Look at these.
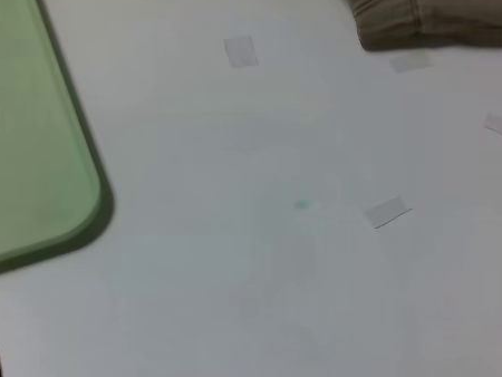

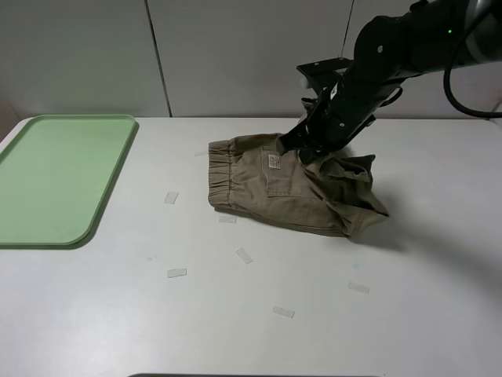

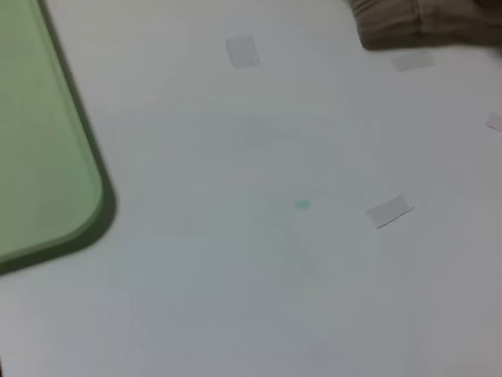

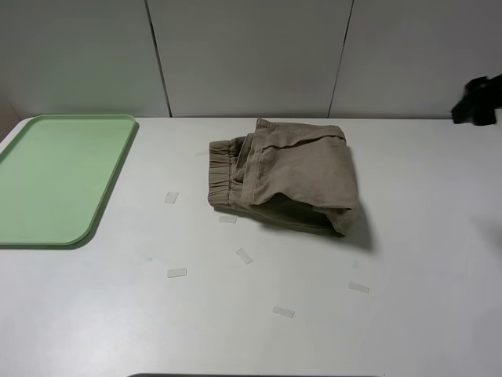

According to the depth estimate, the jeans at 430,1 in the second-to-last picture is 0.475 m from the camera.
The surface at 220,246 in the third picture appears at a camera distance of 0.394 m.
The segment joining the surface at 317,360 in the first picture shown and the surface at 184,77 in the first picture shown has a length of 0.216 m.
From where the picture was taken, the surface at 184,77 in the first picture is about 0.468 m away.
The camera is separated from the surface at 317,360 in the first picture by 0.357 m.
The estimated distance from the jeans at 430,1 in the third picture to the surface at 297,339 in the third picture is 0.255 m.
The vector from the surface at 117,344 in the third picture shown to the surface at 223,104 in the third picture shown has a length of 0.179 m.
